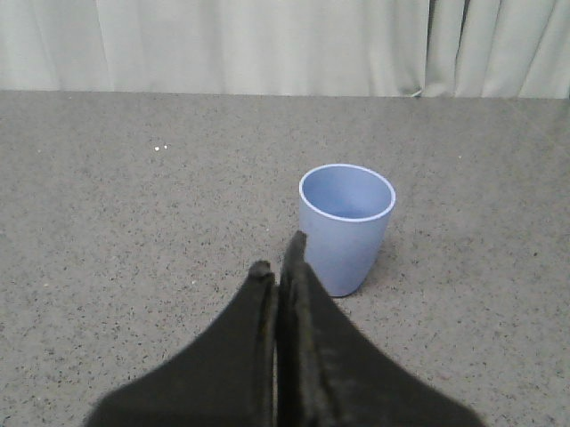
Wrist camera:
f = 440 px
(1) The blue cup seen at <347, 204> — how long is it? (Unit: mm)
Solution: 116 mm.
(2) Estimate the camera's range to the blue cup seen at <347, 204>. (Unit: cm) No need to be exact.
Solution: 41 cm.
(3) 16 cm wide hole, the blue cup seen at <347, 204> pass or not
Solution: Yes.
